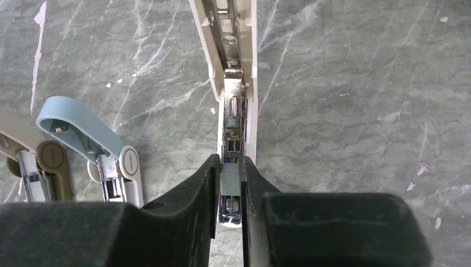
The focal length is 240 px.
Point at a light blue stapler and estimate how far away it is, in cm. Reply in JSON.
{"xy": [68, 120], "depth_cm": 13.3}
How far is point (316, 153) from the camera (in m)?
0.186
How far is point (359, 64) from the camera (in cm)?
18.7
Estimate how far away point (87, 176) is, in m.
0.201
